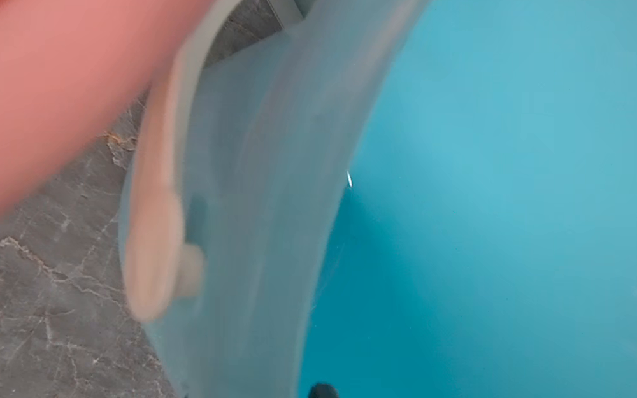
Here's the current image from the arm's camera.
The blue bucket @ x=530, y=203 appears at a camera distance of 192 mm.
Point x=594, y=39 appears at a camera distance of 146 mm.
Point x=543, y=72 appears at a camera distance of 160 mm.
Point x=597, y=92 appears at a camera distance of 162 mm.
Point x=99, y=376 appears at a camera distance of 212 mm.
